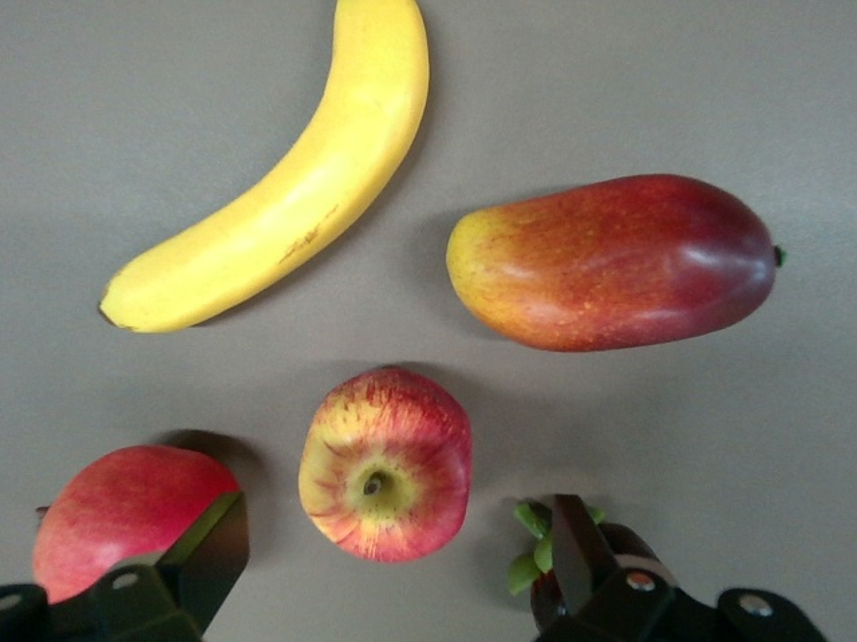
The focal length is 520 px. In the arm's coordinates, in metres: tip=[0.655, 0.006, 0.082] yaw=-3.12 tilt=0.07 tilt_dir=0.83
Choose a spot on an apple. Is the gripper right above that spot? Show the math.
Apple: pixel (384, 462)
Going straight down, the gripper lands at: (407, 488)
Gap right in the picture ≈ -0.008 m
Gap up in the picture ≈ 0.010 m
Picture right, in the arm's axes = (cos(yaw), sin(yaw)) = (cos(-3.12), sin(-3.12)) = (-1.000, -0.022)
Picture up, in the arm's axes = (-sin(yaw), cos(yaw)) = (0.022, -1.000)
Move = gap right × picture right + gap up × picture up = -0.008 × (-1.000, -0.022) + 0.010 × (0.022, -1.000) = (0.008, -0.010) m
New position = tip + move = (0.655, 0.006) + (0.008, -0.010) = (0.663, -0.004) m
Distance to move = √(0.008² + (-0.010)²) = 0.013 m
Lined up (within 0.02 m)? 0.013 < 0.02, so yes
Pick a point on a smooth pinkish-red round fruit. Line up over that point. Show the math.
Smooth pinkish-red round fruit: pixel (129, 504)
Going straight down, the gripper lands at: (407, 488)
Gap right in the picture ≈ -0.109 m
Gap up in the picture ≈ -0.010 m
Picture right, in the arm's axes = (cos(yaw), sin(yaw)) = (cos(-3.12), sin(-3.12)) = (-1.000, -0.022)
Picture up, in the arm's axes = (-sin(yaw), cos(yaw)) = (0.022, -1.000)
Move = gap right × picture right + gap up × picture up = -0.109 × (-1.000, -0.022) + (-0.010) × (0.022, -1.000) = (0.109, 0.012) m
New position = tip + move = (0.655, 0.006) + (0.109, 0.012) = (0.764, 0.018) m
Distance to move = √(0.109² + 0.012²) = 0.110 m
Lined up before the move (within 0.02 m)? 0.110 ≥ 0.02, so no
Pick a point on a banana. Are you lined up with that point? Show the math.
Banana: pixel (239, 250)
Going straight down, the gripper lands at: (407, 488)
Gap right in the picture ≈ -0.065 m
Gap up in the picture ≈ 0.087 m
Picture right, in the arm's axes = (cos(yaw), sin(yaw)) = (cos(-3.12), sin(-3.12)) = (-1.000, -0.022)
Picture up, in the arm's axes = (-sin(yaw), cos(yaw)) = (0.022, -1.000)
Move = gap right × picture right + gap up × picture up = -0.065 × (-1.000, -0.022) + 0.087 × (0.022, -1.000) = (0.067, -0.086) m
New position = tip + move = (0.655, 0.006) + (0.067, -0.086) = (0.722, -0.080) m
Distance to move = √(0.067² + (-0.086)²) = 0.109 m
Lined up (within 0.02 m)? 0.109 ≥ 0.02, so no
